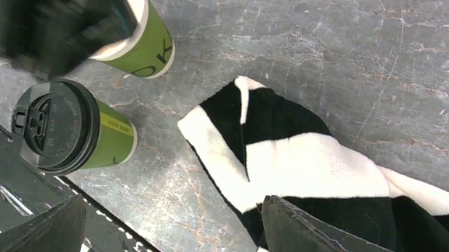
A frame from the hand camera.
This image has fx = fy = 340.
Is the black lid located at 55,122 less than 400 mm away from the gripper tips or not? Reply YES or NO.
YES
If you want to line up with the black-and-white striped cloth located at 268,151, is it a left or a right move?
right
What depth would a depth sensor at the camera report for the black-and-white striped cloth located at 268,151 in millimetres?
305
